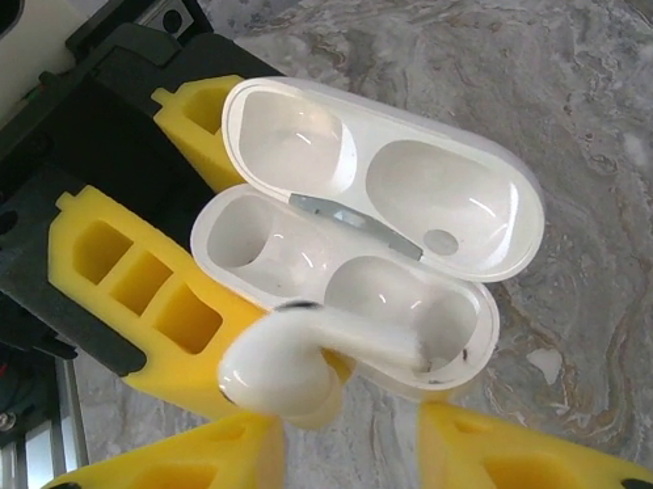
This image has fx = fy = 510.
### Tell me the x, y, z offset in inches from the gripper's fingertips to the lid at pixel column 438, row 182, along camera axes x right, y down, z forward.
(0.5, -1.7, -0.4)

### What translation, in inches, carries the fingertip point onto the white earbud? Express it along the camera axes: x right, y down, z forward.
(-0.5, -0.6, -0.5)

